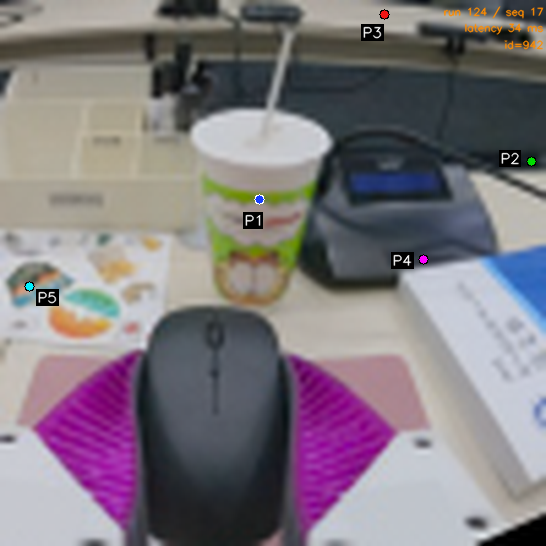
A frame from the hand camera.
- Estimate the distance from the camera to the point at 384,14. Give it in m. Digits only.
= 1.699
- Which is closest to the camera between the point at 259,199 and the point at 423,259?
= point at 259,199
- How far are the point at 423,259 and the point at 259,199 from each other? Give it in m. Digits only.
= 0.183
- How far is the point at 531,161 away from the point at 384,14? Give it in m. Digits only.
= 1.126
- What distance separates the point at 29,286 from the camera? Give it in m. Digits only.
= 0.364
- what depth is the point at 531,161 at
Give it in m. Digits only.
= 2.174
